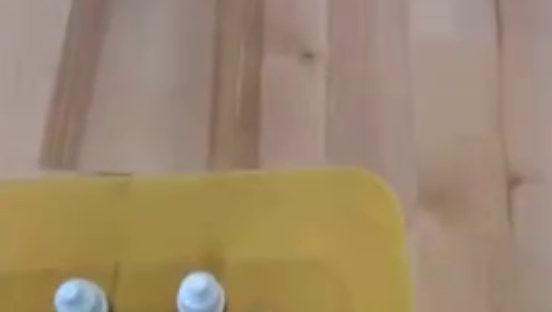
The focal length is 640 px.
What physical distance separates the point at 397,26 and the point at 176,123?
0.426ft

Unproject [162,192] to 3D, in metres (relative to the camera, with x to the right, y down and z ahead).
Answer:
(-0.051, 0.017, 0.291)

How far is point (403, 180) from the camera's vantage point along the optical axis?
30.2cm

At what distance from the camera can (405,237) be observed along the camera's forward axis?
0.943 ft

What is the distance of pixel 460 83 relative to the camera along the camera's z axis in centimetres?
33.2

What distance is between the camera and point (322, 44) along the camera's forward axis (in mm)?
340

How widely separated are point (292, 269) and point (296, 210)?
0.029 m

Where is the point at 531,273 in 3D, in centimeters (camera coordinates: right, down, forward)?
(11.6, 5.3, 28.2)

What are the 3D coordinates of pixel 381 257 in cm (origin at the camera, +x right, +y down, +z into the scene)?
(4.7, 4.5, 28.1)

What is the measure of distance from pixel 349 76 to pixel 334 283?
11.1 centimetres

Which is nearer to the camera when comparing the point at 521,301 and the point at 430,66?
the point at 521,301

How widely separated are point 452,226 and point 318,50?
11.4 centimetres

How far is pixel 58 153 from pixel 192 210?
0.068 meters

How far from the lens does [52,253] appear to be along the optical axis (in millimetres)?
274

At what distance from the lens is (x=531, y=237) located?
0.291 metres

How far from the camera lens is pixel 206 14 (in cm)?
34.4

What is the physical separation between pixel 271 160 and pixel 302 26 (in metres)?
0.083

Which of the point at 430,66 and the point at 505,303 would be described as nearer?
the point at 505,303

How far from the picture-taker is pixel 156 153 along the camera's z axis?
30.2 centimetres

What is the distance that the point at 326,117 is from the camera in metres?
0.317
